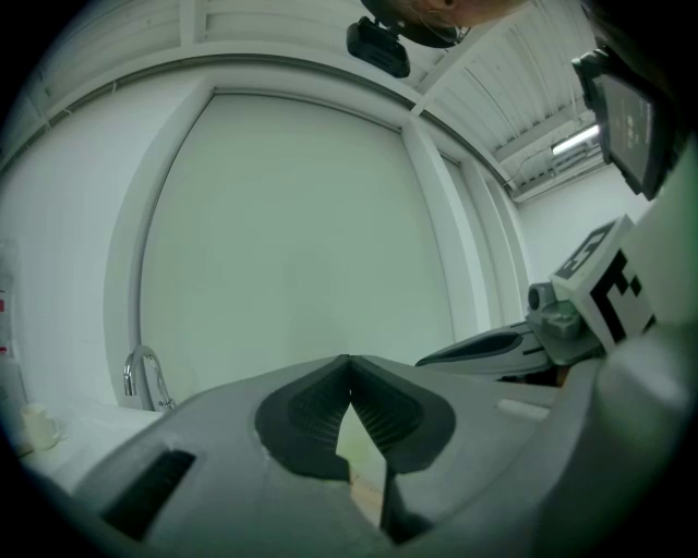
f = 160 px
Of the spot at <429, 239> and the spot at <223, 259>, the camera is farther from the spot at <429, 239>.
The camera's distance to the spot at <418, 256> comes out to 94.2 cm.
From the lens, the spot at <389, 341> is about 73.1 cm away.
Between the spot at <219, 366> and the spot at <211, 205>, the one lying at greater depth is the spot at <211, 205>.
As the crow flies, the spot at <219, 366> to the spot at <389, 341> is 69.6 cm.
The image puts the spot at <215, 193> at a depth of 53.0 cm.
Measured in 3D, the distance from the spot at <211, 205> to the spot at <429, 239> is 121.0 cm.
